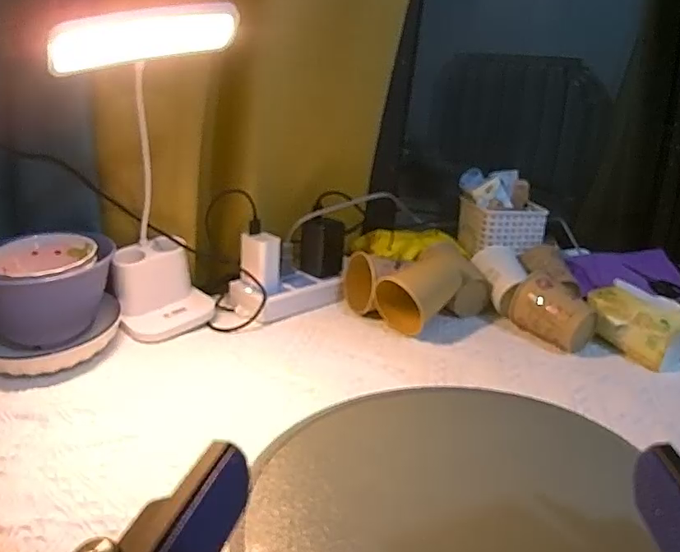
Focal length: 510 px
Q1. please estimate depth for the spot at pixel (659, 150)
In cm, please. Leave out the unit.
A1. 106.1

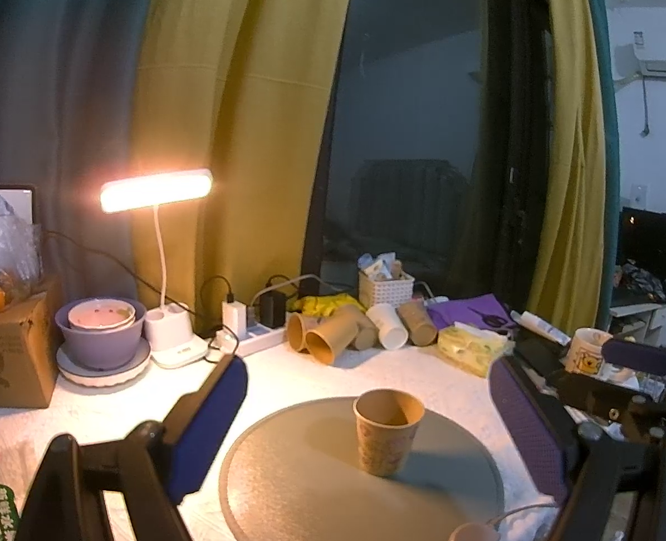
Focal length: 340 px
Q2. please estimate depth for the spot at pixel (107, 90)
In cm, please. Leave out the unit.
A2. 39.3

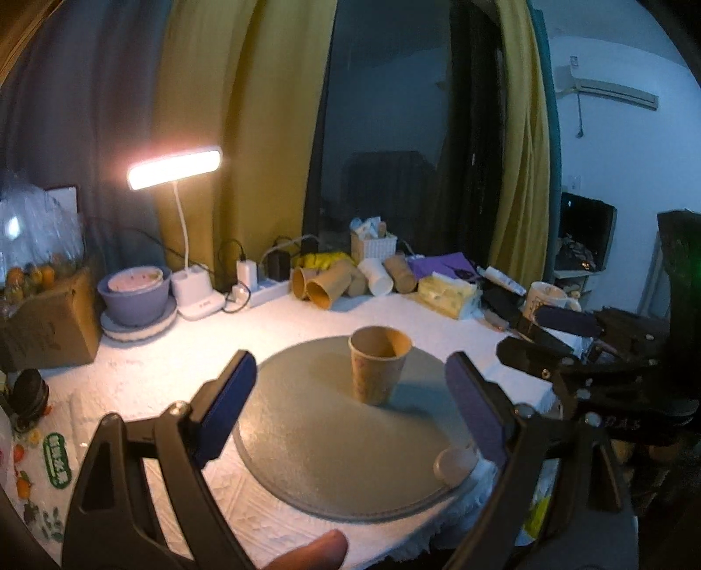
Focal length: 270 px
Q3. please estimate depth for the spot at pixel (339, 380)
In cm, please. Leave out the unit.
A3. 34.9

